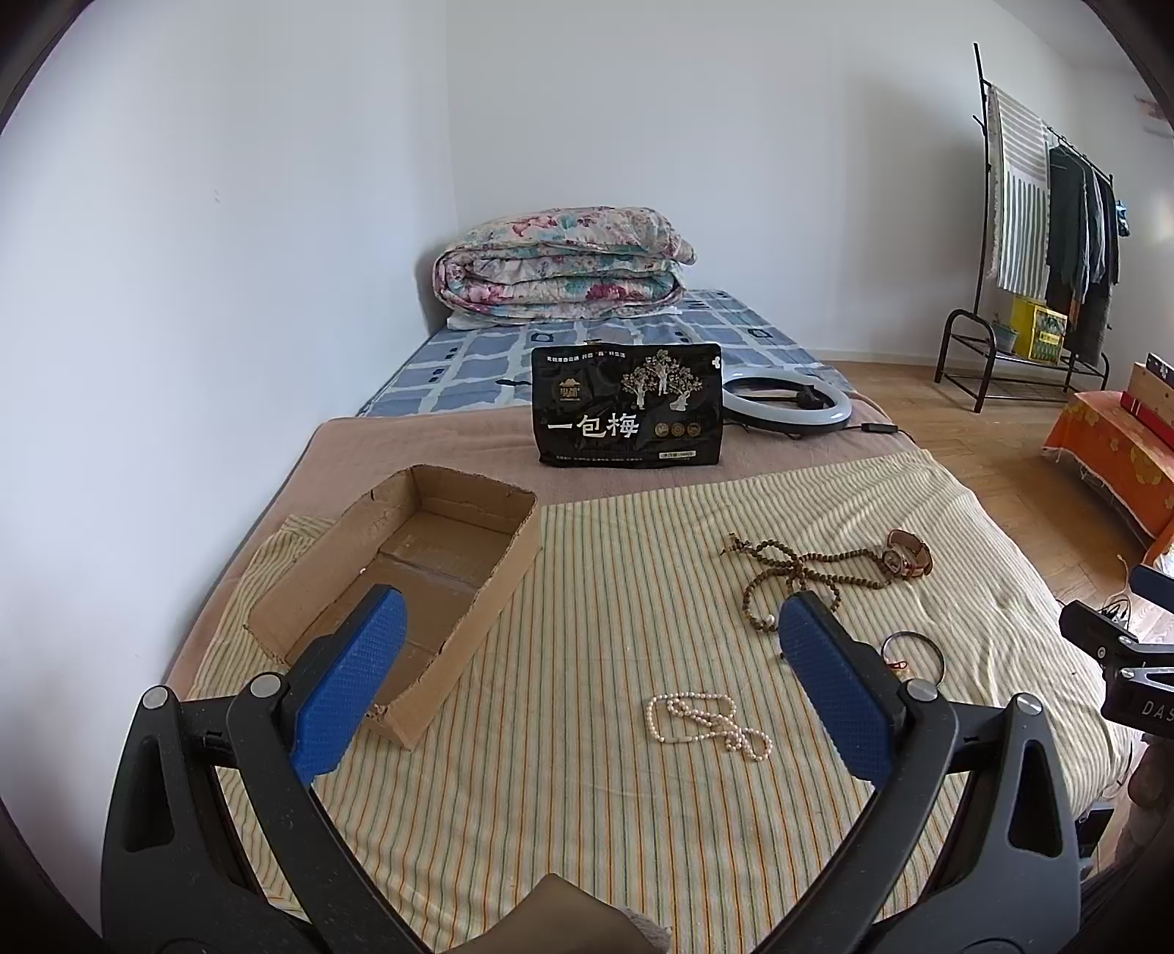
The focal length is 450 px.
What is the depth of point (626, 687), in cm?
31.3
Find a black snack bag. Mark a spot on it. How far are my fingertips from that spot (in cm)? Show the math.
Where the fingertips would meet: pixel (587, 581), depth ≈ 13.1 cm
Black snack bag: pixel (609, 405), depth ≈ 55.7 cm
Ahead = object depth - fingertip depth = 55.7 - 13.1 = 42.6 cm
Right of the fingertips ≈ 2.6 cm
Down from the fingertips ≈ -10.6 cm
Straight-line distance = √(ahead² + right² + down²) = √(42.6² + 2.6² + (-10.6)²) = 44.0 cm
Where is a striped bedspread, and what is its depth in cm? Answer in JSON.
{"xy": [540, 770], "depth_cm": 25.8}
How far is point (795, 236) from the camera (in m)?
1.566
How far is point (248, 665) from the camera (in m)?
0.304
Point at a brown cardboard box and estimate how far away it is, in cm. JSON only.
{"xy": [450, 538], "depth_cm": 45.4}
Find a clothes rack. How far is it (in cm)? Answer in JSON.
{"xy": [955, 336], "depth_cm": 148.2}
